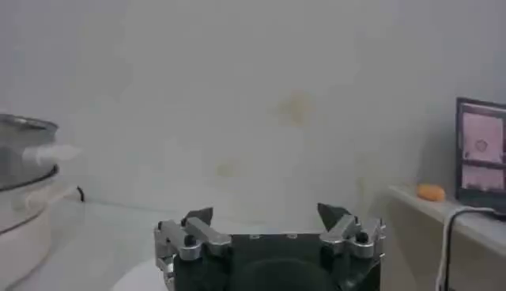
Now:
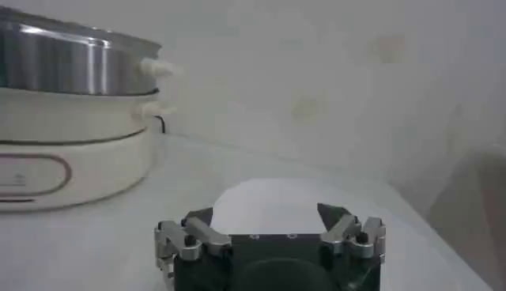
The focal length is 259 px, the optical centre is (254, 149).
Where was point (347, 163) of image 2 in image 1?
[273, 215]
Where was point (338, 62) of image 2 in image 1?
[252, 122]
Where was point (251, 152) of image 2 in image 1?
[178, 213]
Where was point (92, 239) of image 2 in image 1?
out of view
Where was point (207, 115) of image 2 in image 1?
[130, 179]
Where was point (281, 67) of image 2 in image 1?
[199, 130]
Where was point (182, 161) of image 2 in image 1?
[94, 236]
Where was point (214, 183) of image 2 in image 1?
[125, 259]
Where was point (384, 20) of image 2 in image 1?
[288, 86]
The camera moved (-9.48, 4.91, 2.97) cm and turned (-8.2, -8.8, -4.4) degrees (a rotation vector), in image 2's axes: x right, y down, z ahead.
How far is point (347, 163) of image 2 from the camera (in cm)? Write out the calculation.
Same point in image 1: (273, 215)
Lens distortion: small
Without the rotation = (273, 215) rotated by (8.2, 8.8, 4.4) degrees = (309, 180)
Shift in x = 309 - 347 = -38 px
Pixels from centre = 309 - 254 = 55 px
Depth = (focal length · move right - pixels from centre · move ahead) / shift = (259 · (-9.48) - 55 · 2.97) / (-38) = (-2455.32 - 163.35) / (-38) = -2618.67 / (-38) = 68.9 cm
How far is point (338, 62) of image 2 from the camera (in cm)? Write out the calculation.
Same point in image 1: (252, 122)
Lens distortion: small
Without the rotation = (252, 122) rotated by (8.2, 8.8, 4.4) degrees = (296, 85)
Shift in x = 296 - 338 = -42 px
Pixels from centre = 296 - 254 = 42 px
Depth = (focal length · move right - pixels from centre · move ahead) / shift = (259 · (-9.48) - 42 · 2.97) / (-42) = (-2455.32 - 124.74) / (-42) = -2580.06 / (-42) = 61.4 cm
